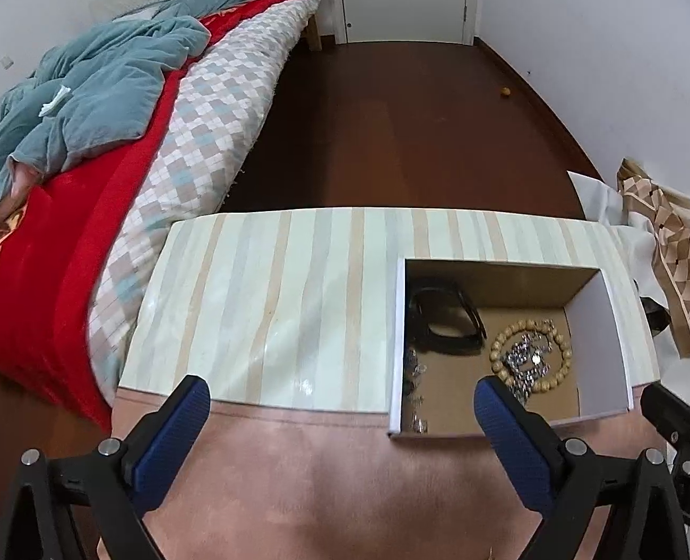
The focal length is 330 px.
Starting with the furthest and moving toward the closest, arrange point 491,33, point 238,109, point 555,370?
point 491,33 → point 238,109 → point 555,370

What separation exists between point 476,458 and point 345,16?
2.271 meters

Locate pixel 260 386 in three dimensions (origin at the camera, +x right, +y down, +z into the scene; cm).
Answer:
(-7.1, 8.9, 25.6)

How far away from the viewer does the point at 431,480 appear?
209 mm

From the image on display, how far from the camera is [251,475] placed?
218mm

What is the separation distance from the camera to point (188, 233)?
1.160ft

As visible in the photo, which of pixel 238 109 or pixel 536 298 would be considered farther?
pixel 238 109

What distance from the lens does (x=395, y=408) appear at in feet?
0.580

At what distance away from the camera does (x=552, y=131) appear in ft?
3.678

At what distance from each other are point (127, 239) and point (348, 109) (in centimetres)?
118.2

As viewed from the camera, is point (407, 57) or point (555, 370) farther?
point (407, 57)

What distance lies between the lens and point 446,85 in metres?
1.344

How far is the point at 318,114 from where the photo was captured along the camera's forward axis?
124.1 cm

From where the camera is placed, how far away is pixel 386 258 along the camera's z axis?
12.26 inches

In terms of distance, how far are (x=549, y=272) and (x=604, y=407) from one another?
122 millimetres

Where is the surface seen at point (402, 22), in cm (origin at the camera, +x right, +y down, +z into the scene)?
(37.6, -166.7, 159.7)

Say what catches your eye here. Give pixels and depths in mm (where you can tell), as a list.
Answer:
- bed (72,189): 356 mm
- black band (442,315)
- silver chain (523,363)
- wooden bead bracelet (566,350)
- striped cloth (273,294): 303 mm

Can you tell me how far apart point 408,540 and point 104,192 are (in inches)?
19.88
